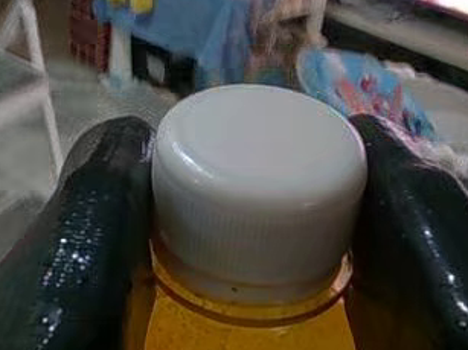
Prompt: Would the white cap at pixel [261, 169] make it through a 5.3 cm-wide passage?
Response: yes

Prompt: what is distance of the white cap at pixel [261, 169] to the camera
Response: 7.5 cm

